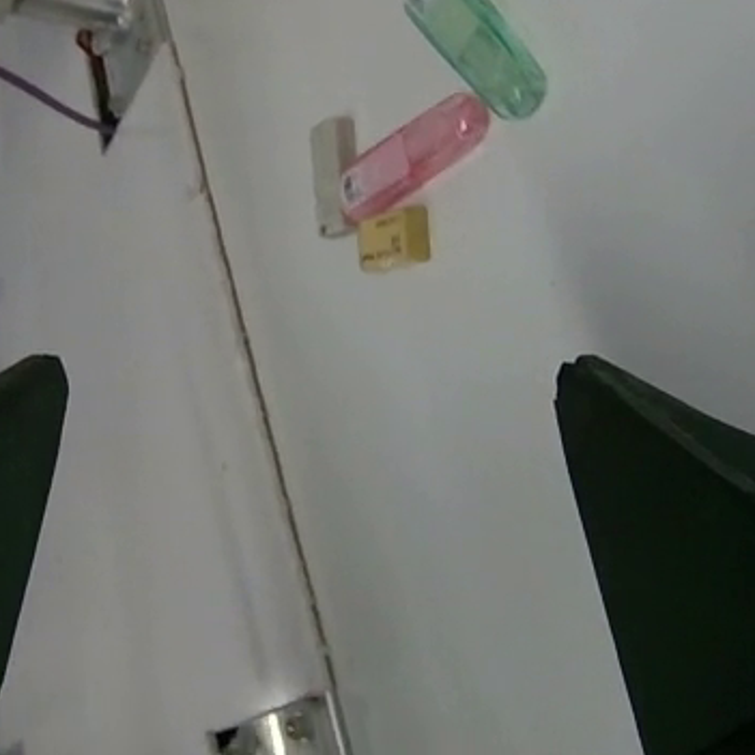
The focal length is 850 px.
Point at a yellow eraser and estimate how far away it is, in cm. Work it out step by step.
Location: (396, 239)
Edge pixels: (388, 214), (400, 266)
Apparent size = sqrt((400 - 388)^2 + (266 - 214)^2) = 53 px
Physical size: about 2.3 cm
Distance = focal length * physical size / apparent size = 850 * 2.3 / 53 = 36.9 cm
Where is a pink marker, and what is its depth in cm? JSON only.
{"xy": [444, 136], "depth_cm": 33.3}
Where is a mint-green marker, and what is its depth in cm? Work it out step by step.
Location: (448, 7)
Edge pixels: (450, 62), (502, 17)
Apparent size = sqrt((502 - 450)^2 + (62 - 17)^2) = 69 px
Physical size: about 2.5 cm
Distance = focal length * physical size / apparent size = 850 * 2.5 / 69 = 30.8 cm
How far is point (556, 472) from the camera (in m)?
0.29
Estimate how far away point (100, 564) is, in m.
0.63
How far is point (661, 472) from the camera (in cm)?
10.7
